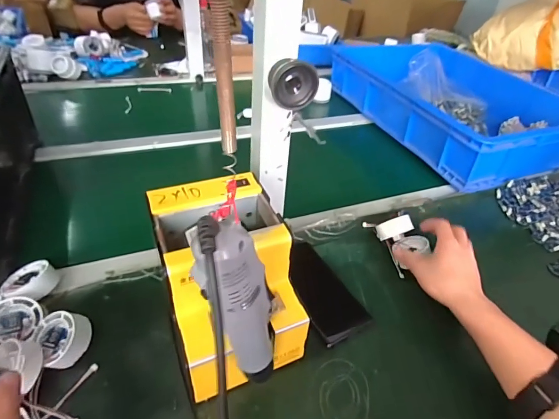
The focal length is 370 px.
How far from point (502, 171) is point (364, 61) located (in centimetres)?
45.6

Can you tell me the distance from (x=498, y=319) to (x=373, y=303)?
0.501ft

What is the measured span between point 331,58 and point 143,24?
0.740m

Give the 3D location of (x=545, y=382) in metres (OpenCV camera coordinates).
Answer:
(0.252, 0.163, 0.332)

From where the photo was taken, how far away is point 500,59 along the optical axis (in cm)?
114.6

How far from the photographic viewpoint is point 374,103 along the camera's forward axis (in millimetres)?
892

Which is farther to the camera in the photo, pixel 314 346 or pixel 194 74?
pixel 194 74

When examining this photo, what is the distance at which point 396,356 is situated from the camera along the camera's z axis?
0.433m

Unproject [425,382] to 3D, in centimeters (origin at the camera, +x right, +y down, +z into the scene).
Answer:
(17.1, 20.0, 42.2)

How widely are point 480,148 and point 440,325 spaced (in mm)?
334

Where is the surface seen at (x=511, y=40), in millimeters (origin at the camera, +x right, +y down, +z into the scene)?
(750, -547, 1096)

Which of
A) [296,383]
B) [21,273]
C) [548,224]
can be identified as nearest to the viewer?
[296,383]

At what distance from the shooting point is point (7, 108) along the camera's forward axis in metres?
0.637

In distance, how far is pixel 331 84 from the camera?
39.96 inches

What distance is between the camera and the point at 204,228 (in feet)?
0.666

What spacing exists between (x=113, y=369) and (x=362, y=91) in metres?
0.803

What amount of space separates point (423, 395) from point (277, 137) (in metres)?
0.348

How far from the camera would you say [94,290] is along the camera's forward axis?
49.1 cm

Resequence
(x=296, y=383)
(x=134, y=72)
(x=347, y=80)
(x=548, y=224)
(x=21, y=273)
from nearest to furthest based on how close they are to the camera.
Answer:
(x=296, y=383) < (x=21, y=273) < (x=548, y=224) < (x=347, y=80) < (x=134, y=72)

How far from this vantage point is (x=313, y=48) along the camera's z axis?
3.384ft

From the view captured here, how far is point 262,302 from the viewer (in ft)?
0.916

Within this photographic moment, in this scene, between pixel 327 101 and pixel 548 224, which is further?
pixel 327 101
